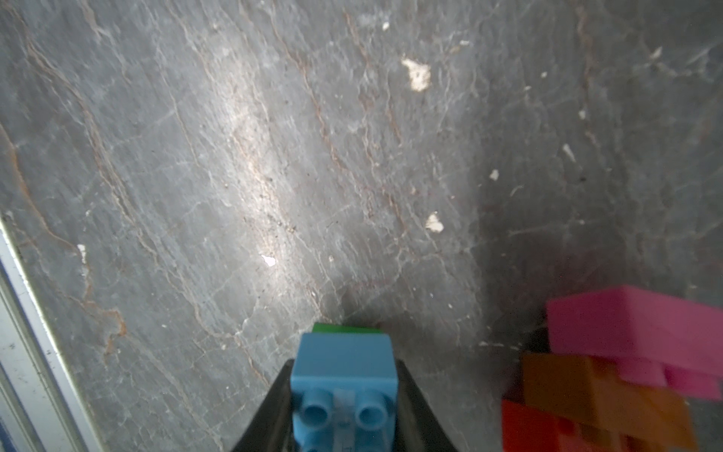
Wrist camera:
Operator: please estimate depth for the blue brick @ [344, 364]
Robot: Approx. 3.1 in.
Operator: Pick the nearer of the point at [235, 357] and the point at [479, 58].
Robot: The point at [479, 58].
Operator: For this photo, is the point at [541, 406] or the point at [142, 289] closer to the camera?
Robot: The point at [541, 406].
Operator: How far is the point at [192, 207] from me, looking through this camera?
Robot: Approx. 4.3 in.
